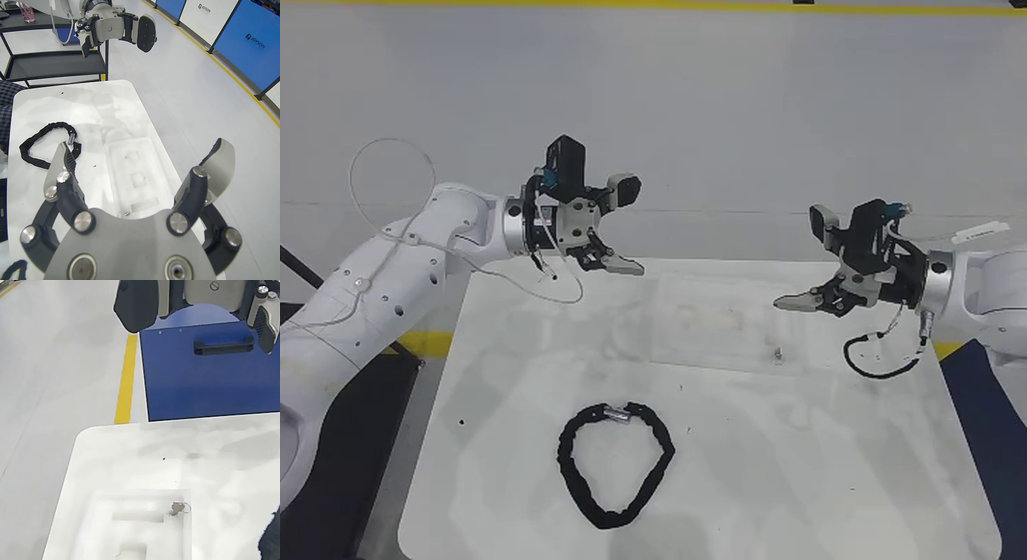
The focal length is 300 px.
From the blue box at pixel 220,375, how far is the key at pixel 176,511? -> 42.5 centimetres
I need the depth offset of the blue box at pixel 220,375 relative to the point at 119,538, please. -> 32.0 centimetres
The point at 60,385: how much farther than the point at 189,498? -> 178.6 centimetres
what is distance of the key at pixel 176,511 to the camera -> 52.9 centimetres
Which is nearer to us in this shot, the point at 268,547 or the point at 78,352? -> The point at 268,547
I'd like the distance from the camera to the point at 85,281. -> 488.9 centimetres
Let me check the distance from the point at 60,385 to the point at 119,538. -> 202.6 centimetres
